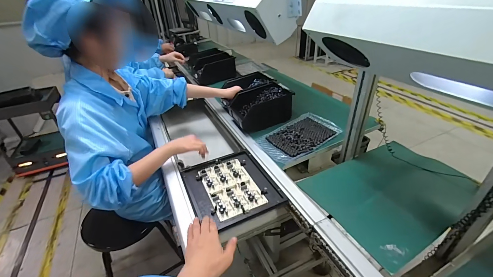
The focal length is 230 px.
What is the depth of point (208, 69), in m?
1.336
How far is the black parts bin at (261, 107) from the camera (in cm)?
92.6
